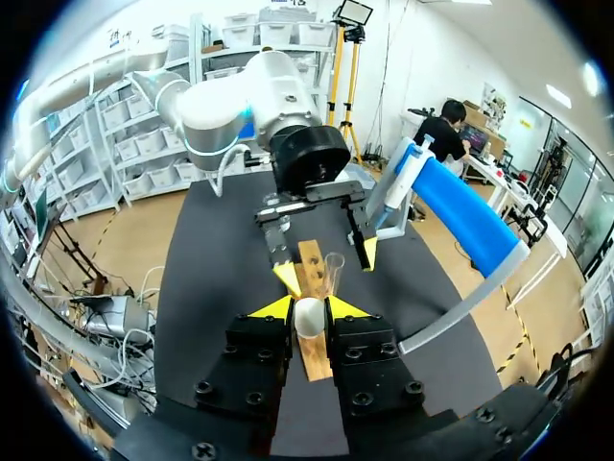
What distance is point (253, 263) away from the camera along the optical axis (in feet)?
1.442

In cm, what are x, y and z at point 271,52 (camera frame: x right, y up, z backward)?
(-7.1, 30.3, -25.7)

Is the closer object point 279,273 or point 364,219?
point 279,273

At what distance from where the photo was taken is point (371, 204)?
428 millimetres

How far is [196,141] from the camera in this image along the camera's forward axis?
0.265 m

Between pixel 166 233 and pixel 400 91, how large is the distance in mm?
3159

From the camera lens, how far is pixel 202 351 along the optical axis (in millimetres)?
280

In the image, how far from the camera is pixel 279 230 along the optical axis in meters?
0.221

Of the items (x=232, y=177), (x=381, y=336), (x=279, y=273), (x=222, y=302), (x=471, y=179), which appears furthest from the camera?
(x=471, y=179)

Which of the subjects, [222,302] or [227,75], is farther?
[227,75]

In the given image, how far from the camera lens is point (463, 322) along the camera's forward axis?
325 millimetres

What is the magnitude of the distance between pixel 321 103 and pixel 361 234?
2.216 meters

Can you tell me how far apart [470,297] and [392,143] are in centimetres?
292.8

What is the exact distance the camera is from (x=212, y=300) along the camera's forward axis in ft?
1.189

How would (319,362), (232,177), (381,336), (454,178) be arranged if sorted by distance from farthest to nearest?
1. (232,177)
2. (319,362)
3. (454,178)
4. (381,336)

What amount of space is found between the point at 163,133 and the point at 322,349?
2138 mm

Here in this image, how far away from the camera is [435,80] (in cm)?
197.5

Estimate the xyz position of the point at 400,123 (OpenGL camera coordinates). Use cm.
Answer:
(127.7, 143.6, -243.3)

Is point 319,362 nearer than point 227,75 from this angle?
Yes

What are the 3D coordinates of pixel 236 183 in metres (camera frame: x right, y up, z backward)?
(-0.263, 0.142, -0.672)

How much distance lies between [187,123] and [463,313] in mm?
474

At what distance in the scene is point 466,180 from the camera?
2.561 m

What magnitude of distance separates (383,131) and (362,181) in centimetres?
230.4
